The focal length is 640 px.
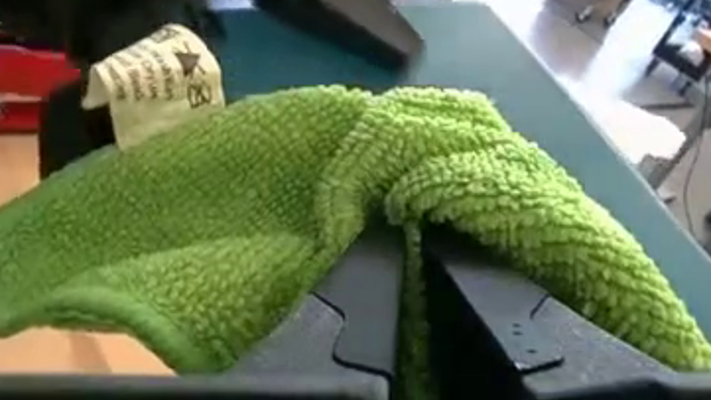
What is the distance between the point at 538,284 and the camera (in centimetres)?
8.5

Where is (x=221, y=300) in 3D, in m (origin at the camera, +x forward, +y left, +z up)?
(0.097, 0.020, -0.015)

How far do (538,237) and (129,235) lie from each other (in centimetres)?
6.8

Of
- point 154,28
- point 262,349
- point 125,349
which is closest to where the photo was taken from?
point 262,349

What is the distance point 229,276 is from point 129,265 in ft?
0.067

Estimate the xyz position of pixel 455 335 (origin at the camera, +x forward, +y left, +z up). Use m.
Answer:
(0.079, -0.012, -0.016)

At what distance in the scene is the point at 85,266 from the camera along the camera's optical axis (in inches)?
4.43

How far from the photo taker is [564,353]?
0.064 m

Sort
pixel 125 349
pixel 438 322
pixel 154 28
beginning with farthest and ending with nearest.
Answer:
pixel 125 349, pixel 154 28, pixel 438 322

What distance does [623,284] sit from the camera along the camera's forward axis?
0.268ft

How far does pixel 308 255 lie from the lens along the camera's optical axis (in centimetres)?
9.9

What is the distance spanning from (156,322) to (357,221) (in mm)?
33

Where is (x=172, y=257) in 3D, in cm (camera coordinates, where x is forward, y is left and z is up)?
(10.5, 2.9, -0.9)

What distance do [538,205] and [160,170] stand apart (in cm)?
6.3

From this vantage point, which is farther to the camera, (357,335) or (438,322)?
(438,322)

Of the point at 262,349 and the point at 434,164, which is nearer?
the point at 262,349

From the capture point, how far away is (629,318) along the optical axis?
0.081 metres

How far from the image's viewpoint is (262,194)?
0.105 metres

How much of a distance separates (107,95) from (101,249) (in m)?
0.033

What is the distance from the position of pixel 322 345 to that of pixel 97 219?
0.212 feet

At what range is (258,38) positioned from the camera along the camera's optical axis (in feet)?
0.512

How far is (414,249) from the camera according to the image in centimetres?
9.4

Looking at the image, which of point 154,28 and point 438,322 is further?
point 154,28
